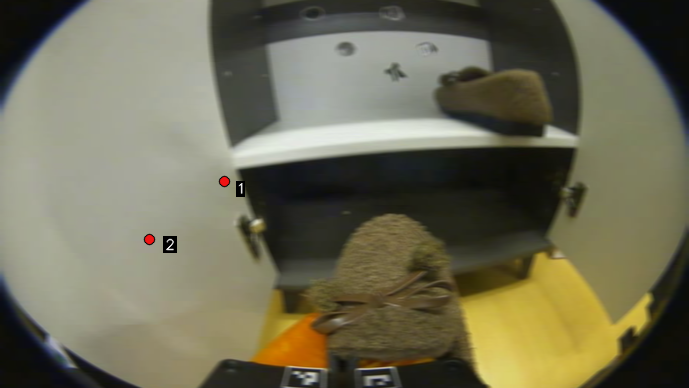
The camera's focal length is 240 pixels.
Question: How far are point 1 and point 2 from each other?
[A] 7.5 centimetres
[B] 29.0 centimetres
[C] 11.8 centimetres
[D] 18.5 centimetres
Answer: [C] 11.8 centimetres

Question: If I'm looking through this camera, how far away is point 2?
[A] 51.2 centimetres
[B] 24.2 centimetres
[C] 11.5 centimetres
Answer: [C] 11.5 centimetres

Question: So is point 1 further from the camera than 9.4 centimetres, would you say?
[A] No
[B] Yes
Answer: [B] Yes

